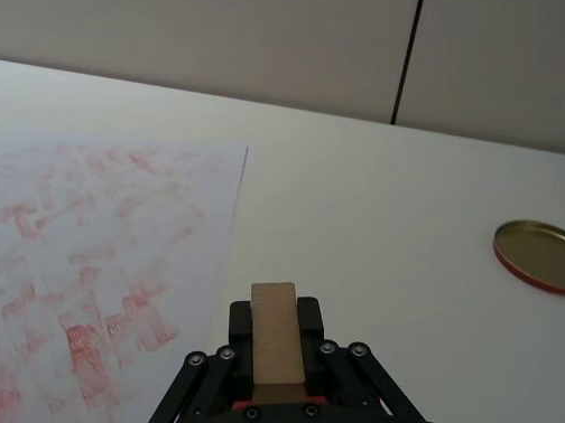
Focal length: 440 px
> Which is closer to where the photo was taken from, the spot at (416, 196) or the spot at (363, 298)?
The spot at (363, 298)
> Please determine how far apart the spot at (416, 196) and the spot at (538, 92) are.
7.4 inches
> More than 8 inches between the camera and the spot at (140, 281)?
Yes
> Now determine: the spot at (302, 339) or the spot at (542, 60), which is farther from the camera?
The spot at (542, 60)
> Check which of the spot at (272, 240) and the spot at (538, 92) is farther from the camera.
The spot at (538, 92)
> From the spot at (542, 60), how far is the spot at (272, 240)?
12.2 inches
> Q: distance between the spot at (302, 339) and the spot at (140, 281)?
5.2 inches
